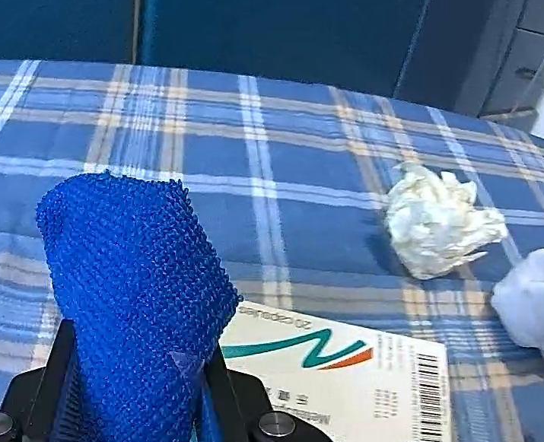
From where this photo was taken, how far away is the surface at (24, 107) in metres? Format: JSON
Answer:
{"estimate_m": 0.245}
Tell me if the surface at (405, 375) is beyond 0.3 m from the camera. Format: JSON
Answer:
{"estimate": false}
For this image, is the surface at (18, 70) less than 0.12 m away from the camera? Format: JSON
Answer:
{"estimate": false}
